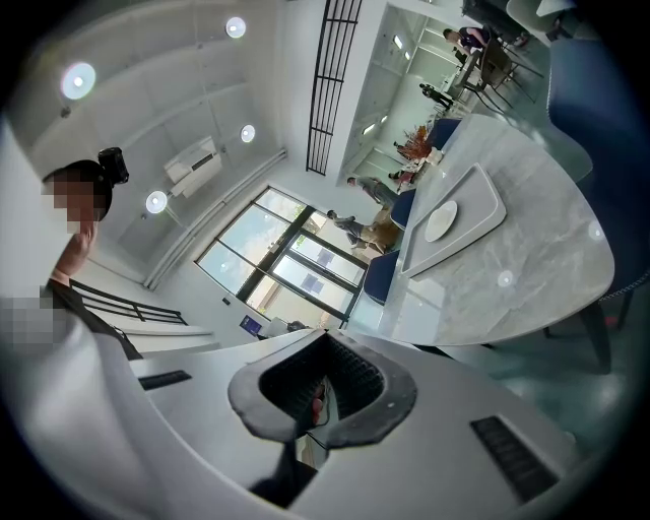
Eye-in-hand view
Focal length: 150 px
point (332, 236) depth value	4.47 meters
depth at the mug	Not found
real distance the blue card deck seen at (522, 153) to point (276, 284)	Not in this picture
